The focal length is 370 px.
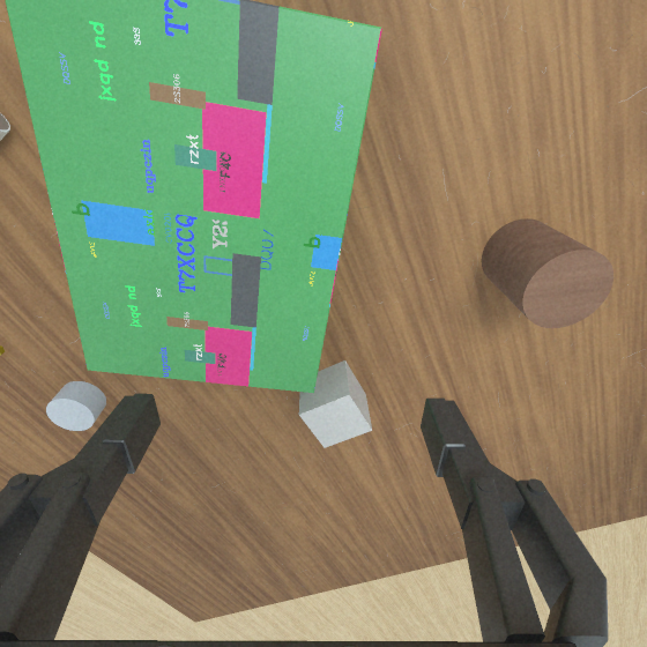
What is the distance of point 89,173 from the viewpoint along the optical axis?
203 millimetres

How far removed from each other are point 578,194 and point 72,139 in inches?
12.80

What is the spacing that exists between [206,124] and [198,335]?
13.5cm

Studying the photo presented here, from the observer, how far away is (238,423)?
1.233ft

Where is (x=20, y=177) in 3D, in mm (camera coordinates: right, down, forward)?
(-207, -100, 250)

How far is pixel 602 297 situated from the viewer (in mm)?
233

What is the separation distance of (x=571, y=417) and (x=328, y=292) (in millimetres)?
314

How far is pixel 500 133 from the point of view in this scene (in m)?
0.24

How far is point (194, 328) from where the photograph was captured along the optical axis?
0.842 feet

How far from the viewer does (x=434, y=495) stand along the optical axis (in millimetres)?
447

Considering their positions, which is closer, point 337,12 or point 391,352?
point 337,12

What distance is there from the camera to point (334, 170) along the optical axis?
205 mm

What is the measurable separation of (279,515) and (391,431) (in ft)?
0.64

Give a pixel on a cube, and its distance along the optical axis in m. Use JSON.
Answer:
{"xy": [335, 406], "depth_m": 0.303}

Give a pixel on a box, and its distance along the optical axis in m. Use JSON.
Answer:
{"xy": [198, 177], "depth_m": 0.205}

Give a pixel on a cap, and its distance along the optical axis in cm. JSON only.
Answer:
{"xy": [76, 406], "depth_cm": 32.6}

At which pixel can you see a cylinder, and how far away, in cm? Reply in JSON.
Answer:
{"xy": [547, 273], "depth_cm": 22.3}

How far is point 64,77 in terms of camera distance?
7.09 inches

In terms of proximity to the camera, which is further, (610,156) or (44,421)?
(44,421)

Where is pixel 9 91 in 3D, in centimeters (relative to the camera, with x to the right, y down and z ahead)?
(-19.2, -14.2, 22.4)
